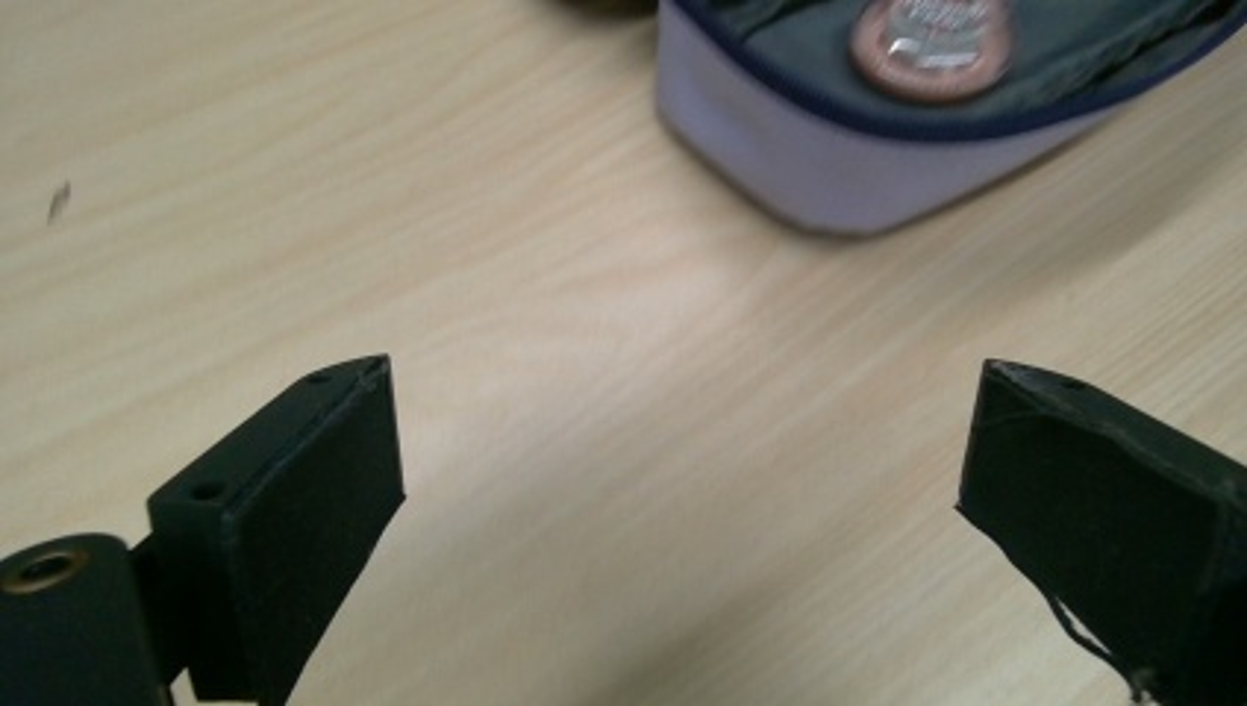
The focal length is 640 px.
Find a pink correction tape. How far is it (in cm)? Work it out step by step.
Pixel: (933, 45)
Edge pixels: (851, 51), (1010, 51)
Span in pixels = 1010 - 851 = 159 px
Real span ≈ 5.0 cm
Depth = focal length * real span / span in pixels = 640 * 5.0 / 159 = 20.1 cm
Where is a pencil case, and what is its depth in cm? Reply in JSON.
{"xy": [851, 160], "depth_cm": 16.4}
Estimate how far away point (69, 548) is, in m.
0.061
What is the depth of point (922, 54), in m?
0.205
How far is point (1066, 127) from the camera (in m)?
0.176
